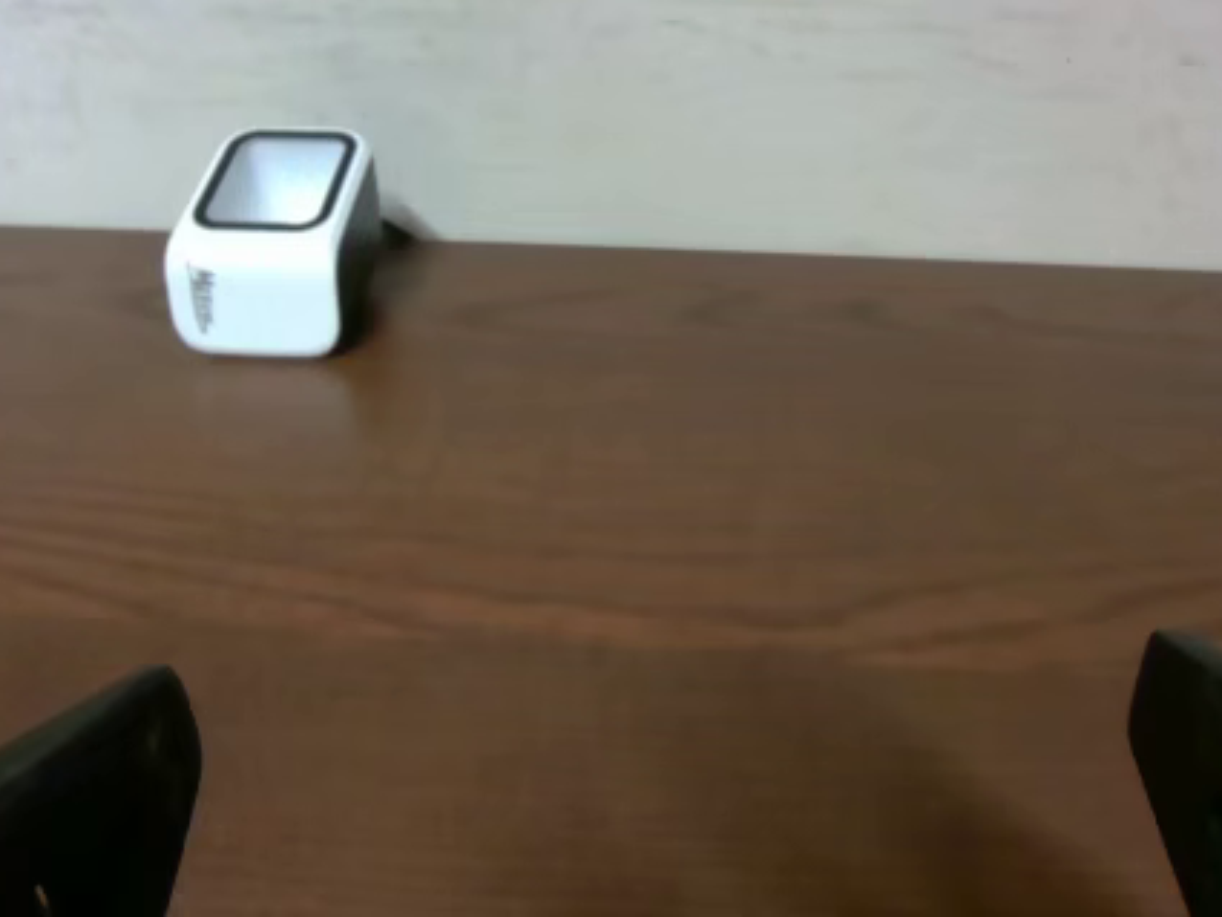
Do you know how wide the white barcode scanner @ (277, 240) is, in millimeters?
107 mm
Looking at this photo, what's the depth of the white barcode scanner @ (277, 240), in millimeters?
460 mm
